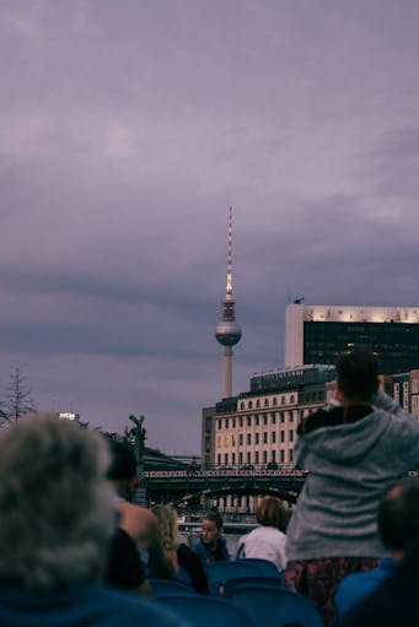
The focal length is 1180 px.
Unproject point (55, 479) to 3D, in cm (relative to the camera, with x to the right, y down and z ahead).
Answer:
(-31, 33, 238)

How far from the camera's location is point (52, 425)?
8.15ft

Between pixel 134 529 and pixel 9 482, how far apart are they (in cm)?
354

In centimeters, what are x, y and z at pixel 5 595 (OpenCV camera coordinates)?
(-40, 55, 230)

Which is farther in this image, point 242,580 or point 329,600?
point 242,580

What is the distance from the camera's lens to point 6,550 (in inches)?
92.2

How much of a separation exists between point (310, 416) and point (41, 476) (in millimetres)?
3628

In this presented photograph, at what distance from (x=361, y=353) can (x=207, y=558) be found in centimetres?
766

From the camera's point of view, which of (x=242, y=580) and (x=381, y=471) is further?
(x=242, y=580)

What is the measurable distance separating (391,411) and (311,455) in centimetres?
51

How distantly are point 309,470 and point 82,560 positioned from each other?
376 centimetres

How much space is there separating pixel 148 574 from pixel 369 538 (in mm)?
1231

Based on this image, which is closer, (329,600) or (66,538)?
(66,538)

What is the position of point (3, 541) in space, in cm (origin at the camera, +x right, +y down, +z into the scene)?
(-41, 46, 235)

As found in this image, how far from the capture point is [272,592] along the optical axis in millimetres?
6095

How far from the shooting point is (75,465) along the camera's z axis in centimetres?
242

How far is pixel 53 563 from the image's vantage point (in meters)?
2.32

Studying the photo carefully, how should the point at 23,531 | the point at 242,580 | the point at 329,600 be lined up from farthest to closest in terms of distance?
the point at 242,580, the point at 329,600, the point at 23,531

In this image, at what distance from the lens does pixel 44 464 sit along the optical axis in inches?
93.7

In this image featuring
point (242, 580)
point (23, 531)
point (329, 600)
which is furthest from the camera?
point (242, 580)

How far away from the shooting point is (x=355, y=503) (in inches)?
231

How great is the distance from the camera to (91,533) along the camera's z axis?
242 centimetres

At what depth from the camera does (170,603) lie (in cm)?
511
